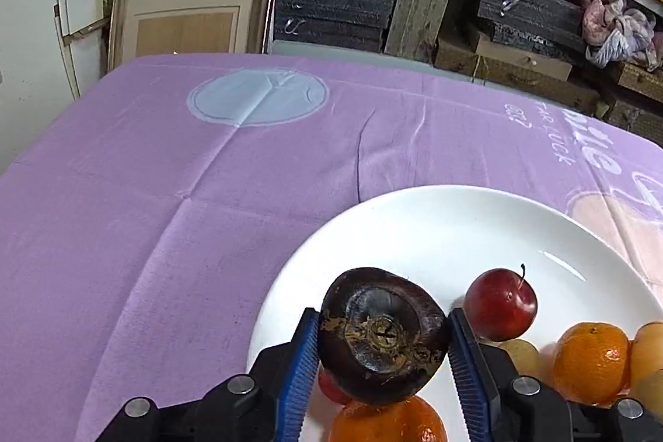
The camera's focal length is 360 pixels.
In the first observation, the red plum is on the right.
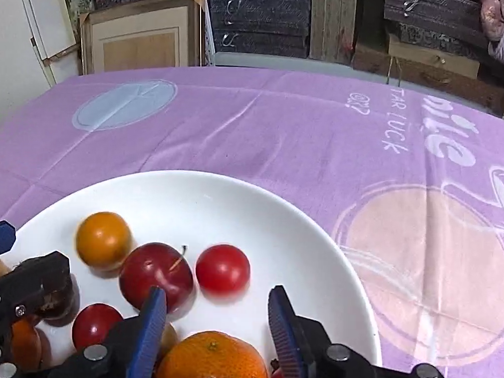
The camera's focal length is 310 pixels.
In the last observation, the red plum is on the left.
